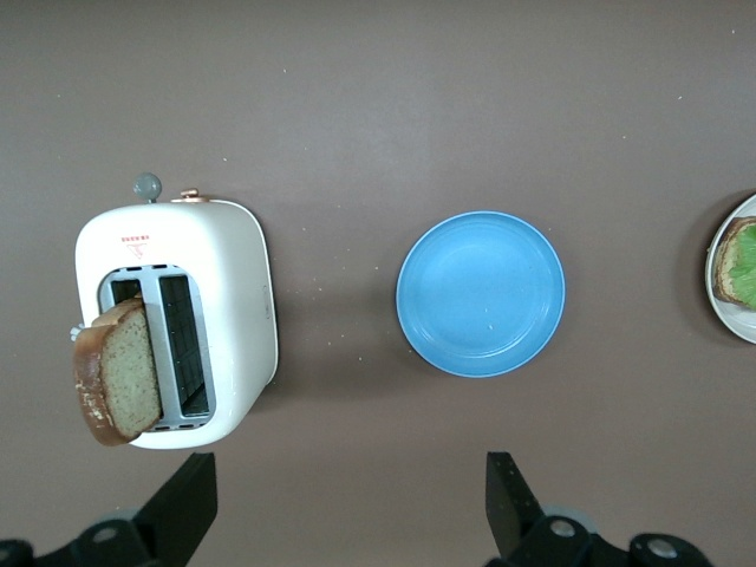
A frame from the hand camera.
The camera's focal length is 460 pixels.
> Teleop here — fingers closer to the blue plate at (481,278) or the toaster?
The toaster.
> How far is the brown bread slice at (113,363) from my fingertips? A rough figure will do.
27 cm.
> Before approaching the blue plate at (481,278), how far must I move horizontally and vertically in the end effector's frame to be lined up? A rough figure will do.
Right 13 cm, then up 4 cm.
